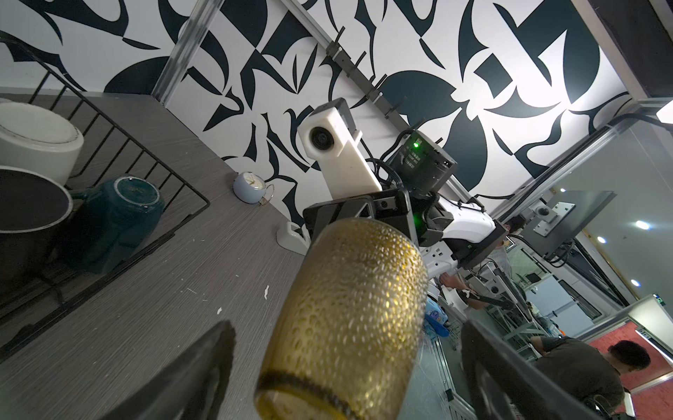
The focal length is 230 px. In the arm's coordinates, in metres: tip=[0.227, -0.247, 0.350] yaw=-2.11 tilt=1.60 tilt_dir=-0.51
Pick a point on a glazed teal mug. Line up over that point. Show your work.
Glazed teal mug: at (120, 214)
Going straight down, the gripper lands at: (343, 336)
Offset right in the picture: about -0.171 m
Offset up in the picture: about 0.185 m
Picture right, in the arm's axes = (cos(yaw), sin(yaw)) = (cos(-2.11), sin(-2.11)) = (-0.513, -0.858)
Picture up, in the arm's axes = (-sin(yaw), cos(yaw)) = (0.858, -0.513)
Move = offset right * picture right + offset up * picture up = -0.171 * (-0.513, -0.858) + 0.185 * (0.858, -0.513) = (0.246, 0.052) m
Target = tip + move = (0.227, -0.247) + (0.246, 0.052) = (0.473, -0.195) m
Length of the move = sqrt(0.246^2 + 0.052^2) = 0.251 m
Already lined up (within 0.02 m)? 0.251 >= 0.02, so no
